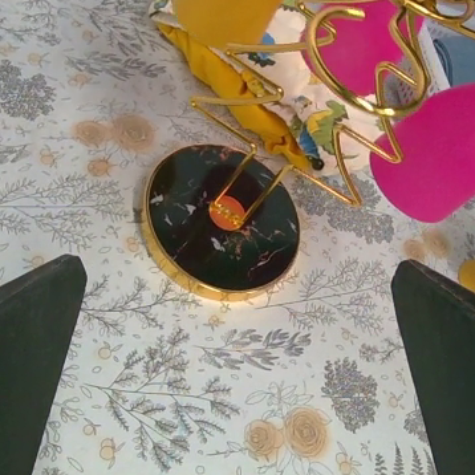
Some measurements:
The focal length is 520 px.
<question>Which side should I shove the dinosaur-print cloth @ (x=311, y=109) from, right or left, so it slides out of the frame across the closer side edge?</question>
<answer>Left</answer>
<question>Is the flower-printed table cover @ (x=4, y=90) closest to the right or left edge of the photo?</question>
<answer>Left</answer>
